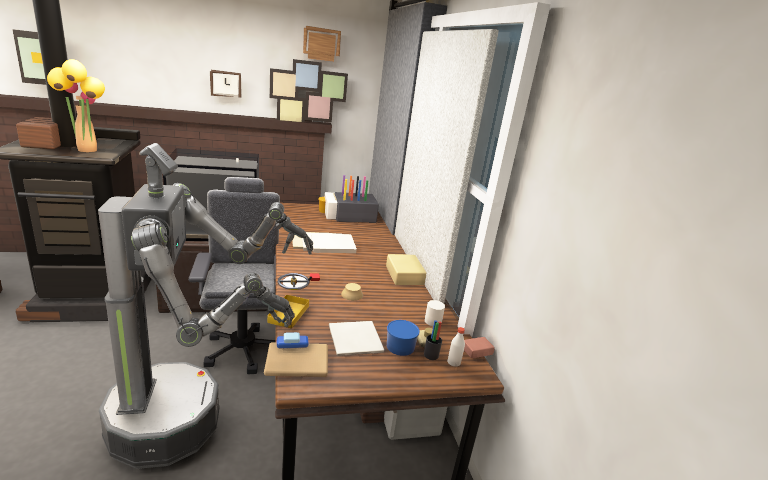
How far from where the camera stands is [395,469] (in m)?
2.505

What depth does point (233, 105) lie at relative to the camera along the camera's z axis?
420.4cm

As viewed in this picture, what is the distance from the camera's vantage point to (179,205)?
2102 millimetres

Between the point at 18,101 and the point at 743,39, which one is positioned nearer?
the point at 743,39

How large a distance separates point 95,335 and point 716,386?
3637mm

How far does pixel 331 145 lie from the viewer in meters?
4.555

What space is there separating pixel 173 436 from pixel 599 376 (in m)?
2.021

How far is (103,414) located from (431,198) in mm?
2167

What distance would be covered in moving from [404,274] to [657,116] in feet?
5.783

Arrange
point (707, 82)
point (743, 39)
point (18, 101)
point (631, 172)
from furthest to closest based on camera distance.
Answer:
point (18, 101) → point (631, 172) → point (707, 82) → point (743, 39)

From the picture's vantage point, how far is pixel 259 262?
3251mm

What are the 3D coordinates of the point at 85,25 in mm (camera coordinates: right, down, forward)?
(-2486, -1786, 3711)

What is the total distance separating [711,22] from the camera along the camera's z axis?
1197 millimetres

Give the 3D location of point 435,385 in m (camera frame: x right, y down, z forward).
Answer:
(0.236, 0.666, 2.041)

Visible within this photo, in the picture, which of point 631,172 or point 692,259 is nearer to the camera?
point 692,259

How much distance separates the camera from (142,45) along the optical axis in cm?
385.4

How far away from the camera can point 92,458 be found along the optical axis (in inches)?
92.28

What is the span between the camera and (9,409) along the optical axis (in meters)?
2.564

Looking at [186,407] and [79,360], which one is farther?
[79,360]

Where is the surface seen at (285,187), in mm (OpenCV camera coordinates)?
(-994, -530, 4497)

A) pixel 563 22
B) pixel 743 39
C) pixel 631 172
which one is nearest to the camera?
pixel 743 39

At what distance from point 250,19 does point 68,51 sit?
5.032 ft

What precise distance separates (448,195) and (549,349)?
1.055 meters
